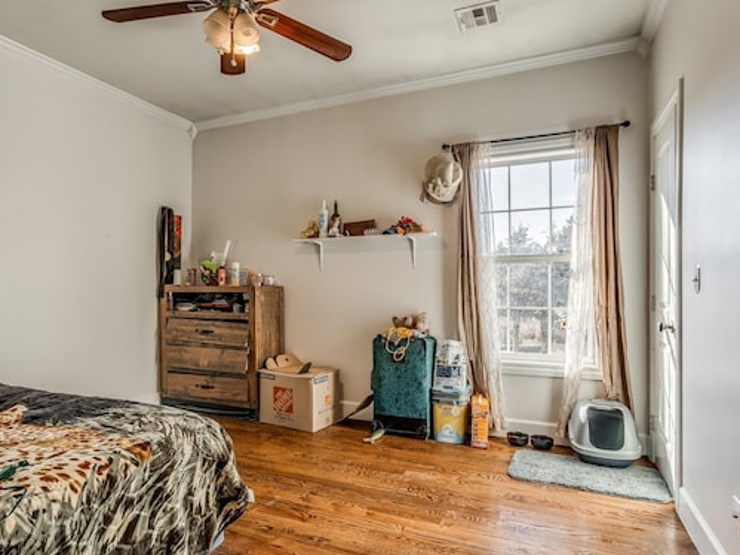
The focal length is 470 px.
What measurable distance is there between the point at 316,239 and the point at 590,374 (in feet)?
7.55

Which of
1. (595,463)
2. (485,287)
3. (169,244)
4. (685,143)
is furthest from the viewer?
(169,244)

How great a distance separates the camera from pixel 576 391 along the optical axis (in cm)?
333

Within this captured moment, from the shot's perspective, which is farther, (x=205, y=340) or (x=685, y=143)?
(x=205, y=340)

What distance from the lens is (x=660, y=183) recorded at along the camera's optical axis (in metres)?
3.03

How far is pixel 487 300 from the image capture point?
3.54 metres

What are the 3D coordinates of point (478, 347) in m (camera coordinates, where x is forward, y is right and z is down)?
(3.54, 0.79, 0.52)

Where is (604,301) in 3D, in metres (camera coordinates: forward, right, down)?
(3.26, 1.54, 0.17)

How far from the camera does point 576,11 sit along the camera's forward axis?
2.96 meters

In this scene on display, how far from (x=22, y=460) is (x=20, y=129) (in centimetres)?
262

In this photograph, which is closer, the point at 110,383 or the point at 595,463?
the point at 595,463

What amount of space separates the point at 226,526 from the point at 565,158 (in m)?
3.21

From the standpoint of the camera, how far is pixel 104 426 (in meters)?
1.76

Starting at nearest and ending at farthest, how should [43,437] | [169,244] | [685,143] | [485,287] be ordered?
[43,437]
[685,143]
[485,287]
[169,244]

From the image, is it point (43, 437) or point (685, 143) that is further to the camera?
point (685, 143)

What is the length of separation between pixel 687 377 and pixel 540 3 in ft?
7.10

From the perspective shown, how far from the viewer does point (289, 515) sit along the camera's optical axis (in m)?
2.25

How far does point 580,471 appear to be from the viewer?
2.89 m

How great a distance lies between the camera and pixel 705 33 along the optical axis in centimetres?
212

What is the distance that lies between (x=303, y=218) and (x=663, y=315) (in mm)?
2766

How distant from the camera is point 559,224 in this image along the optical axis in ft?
11.7

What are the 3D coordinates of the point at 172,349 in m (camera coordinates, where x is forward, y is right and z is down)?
(4.09, -1.77, 0.65)

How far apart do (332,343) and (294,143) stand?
6.03ft
